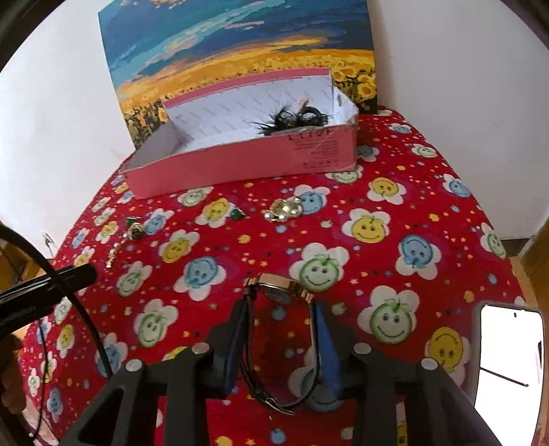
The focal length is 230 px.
the spot at pixel (431, 146) distance from lens ... 24.3 cm
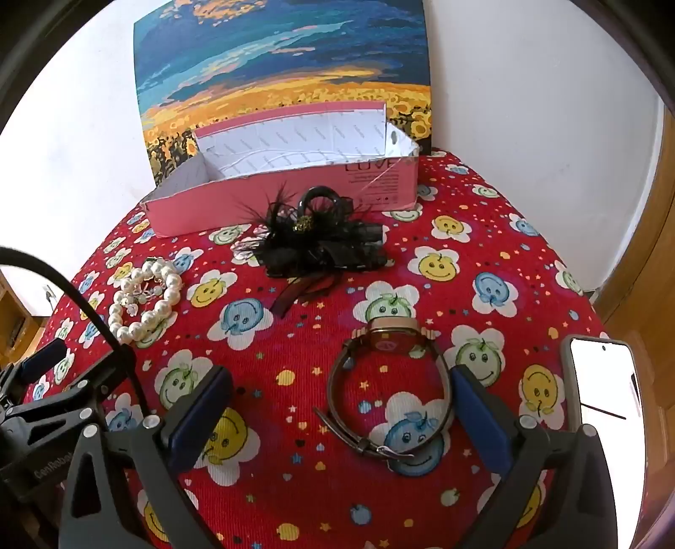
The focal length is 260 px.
the spot at pixel (468, 223) distance from lens ... 20.1 cm
